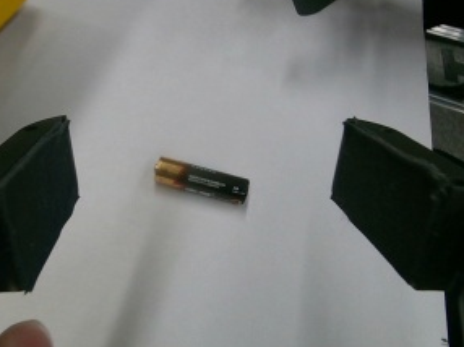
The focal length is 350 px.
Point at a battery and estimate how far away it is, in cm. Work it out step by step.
Location: (203, 180)
Edges: (155, 169), (248, 192)
Size in the image = sqrt((248 - 155)**2 + (192 - 169)**2) = 96 px
Physical size ~ 4.9 cm
Distance = focal length * physical size / size in the image = 350 * 4.9 / 96 = 17.9 cm
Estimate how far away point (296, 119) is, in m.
0.224
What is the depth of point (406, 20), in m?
0.308
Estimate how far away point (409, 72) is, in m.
0.269
